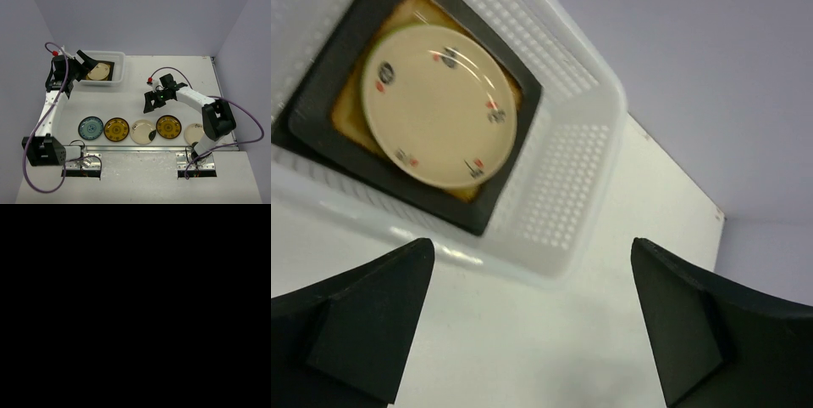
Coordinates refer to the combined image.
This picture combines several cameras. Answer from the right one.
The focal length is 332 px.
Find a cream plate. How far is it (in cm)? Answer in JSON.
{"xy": [439, 103], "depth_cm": 30.8}
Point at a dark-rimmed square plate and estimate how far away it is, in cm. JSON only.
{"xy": [522, 111], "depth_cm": 38.3}
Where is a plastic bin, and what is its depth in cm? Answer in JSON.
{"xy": [567, 188], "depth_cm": 40.3}
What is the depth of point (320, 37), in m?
0.283
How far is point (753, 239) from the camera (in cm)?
88.8
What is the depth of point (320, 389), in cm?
7.7
